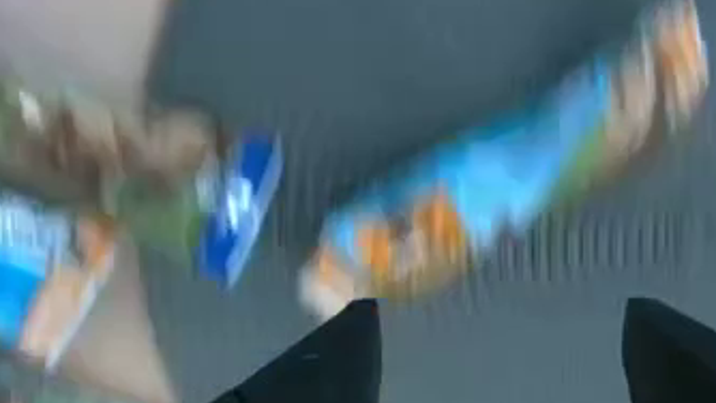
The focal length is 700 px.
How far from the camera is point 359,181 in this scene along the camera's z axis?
0.22 m

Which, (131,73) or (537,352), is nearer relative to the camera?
(131,73)

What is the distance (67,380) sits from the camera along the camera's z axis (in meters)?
0.23

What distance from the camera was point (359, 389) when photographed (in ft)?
0.29

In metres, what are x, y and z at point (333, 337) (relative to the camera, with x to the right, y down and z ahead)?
(-0.003, 0.018, 0.091)

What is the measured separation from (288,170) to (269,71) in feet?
0.10

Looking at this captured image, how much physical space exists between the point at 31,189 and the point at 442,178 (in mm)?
118

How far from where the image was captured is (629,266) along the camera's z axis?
0.23 m

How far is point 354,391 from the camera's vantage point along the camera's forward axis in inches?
3.39

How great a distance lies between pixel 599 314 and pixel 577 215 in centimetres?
3.8

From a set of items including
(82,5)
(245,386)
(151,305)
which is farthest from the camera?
(151,305)

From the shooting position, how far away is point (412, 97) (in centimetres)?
21.5

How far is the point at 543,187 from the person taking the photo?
7.61 inches

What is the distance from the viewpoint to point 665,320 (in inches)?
3.54

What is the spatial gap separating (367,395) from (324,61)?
137mm

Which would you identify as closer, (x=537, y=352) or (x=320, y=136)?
(x=320, y=136)

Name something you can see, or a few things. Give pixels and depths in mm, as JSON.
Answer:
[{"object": "blue bar", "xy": [511, 183], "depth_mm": 193}]

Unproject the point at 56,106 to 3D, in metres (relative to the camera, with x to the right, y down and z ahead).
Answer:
(-0.074, -0.024, 0.185)
